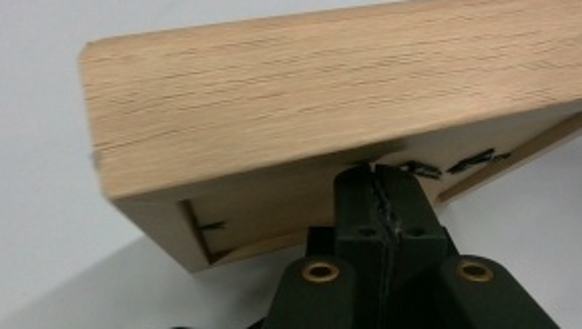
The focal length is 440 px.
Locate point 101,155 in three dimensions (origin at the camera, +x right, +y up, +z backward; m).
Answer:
(-0.028, 0.001, -0.068)

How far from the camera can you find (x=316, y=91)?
7.3 centimetres

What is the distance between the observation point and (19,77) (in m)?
0.26

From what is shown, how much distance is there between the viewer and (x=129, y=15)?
299 millimetres

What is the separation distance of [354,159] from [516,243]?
0.474ft

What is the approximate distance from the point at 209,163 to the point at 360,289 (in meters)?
0.03

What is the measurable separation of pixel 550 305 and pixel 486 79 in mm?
138

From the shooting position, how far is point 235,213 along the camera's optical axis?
0.12 m

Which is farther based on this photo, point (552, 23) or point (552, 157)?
point (552, 157)

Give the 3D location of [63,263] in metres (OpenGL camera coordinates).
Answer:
(-0.091, -0.040, -0.181)

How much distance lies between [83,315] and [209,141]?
132mm

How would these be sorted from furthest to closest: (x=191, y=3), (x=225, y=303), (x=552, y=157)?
(x=191, y=3) → (x=552, y=157) → (x=225, y=303)

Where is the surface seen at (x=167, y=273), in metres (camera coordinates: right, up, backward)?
(-0.049, -0.044, -0.178)

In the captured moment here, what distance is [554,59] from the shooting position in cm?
7.9

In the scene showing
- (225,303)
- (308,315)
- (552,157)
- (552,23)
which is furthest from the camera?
(552,157)

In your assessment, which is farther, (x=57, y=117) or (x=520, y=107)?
(x=57, y=117)

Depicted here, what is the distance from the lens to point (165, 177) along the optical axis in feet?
0.22

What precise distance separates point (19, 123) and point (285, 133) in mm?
208

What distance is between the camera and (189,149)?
0.227 ft

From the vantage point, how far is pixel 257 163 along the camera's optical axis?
8.0 centimetres

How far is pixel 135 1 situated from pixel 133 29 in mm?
34

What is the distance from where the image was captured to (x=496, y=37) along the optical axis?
7.9 centimetres

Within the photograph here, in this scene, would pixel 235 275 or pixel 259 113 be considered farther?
pixel 235 275
